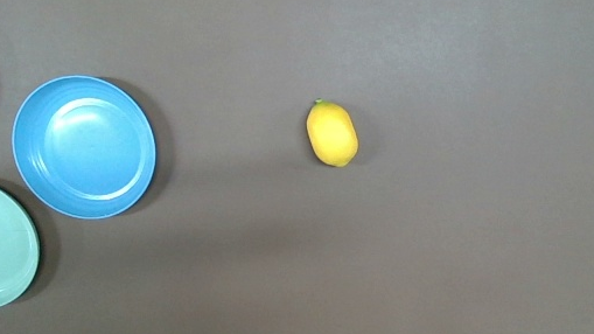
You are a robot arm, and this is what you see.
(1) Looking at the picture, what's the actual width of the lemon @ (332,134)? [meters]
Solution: I'd put it at 0.061 m.
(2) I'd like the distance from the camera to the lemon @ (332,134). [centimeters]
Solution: 57.6 cm.
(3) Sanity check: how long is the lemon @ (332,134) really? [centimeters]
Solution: close to 9.4 cm
